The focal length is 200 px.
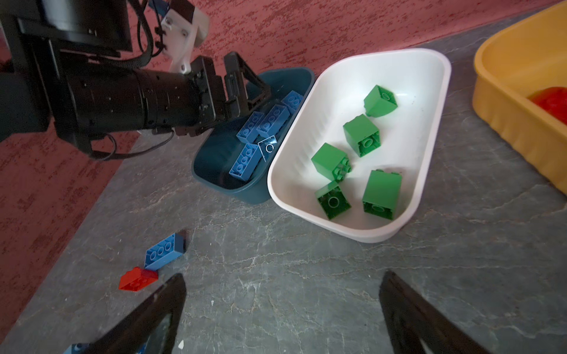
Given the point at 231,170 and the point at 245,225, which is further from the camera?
the point at 231,170

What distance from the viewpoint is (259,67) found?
1.567 feet

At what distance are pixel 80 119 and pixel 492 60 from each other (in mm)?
410

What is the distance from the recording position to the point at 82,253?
0.473 meters

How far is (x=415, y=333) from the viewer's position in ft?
0.238

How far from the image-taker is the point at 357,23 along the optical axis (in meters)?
0.366

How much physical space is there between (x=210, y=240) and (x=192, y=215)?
0.250 ft

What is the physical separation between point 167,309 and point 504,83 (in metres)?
0.389

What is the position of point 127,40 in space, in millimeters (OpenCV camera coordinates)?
(-129, -104, 168)

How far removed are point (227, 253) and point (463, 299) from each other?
0.891ft

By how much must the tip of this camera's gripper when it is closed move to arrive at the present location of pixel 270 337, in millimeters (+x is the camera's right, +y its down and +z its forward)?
(-10, 123, 127)

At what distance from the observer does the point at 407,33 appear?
366mm

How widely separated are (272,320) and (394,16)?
47.9 centimetres

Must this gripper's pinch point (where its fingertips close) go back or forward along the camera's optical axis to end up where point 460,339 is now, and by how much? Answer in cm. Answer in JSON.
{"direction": "back", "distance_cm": 3.6}

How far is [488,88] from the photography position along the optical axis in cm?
20.1

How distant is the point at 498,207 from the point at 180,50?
1.208 ft

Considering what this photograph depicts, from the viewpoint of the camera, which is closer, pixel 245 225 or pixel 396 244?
pixel 396 244

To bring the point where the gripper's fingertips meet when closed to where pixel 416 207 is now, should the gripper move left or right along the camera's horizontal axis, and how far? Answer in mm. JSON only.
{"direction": "right", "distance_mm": 115}

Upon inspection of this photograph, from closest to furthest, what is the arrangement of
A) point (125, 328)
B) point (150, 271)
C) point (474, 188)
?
point (125, 328) < point (474, 188) < point (150, 271)

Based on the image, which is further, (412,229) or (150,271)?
(150,271)

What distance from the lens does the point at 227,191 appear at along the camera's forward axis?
27.1 centimetres

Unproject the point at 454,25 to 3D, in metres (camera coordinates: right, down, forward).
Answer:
(0.302, -0.236, 0.344)

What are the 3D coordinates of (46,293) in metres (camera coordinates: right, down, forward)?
(-0.531, 0.262, 0.453)

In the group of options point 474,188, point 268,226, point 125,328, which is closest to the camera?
point 125,328

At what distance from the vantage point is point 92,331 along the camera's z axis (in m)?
0.337

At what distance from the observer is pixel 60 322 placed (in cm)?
38.5

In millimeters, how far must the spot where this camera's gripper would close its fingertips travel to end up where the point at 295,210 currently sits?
119
